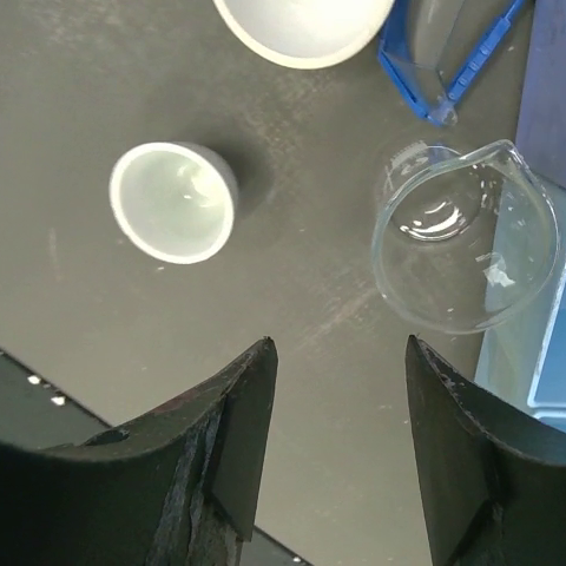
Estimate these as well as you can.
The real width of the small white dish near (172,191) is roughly five centimetres.
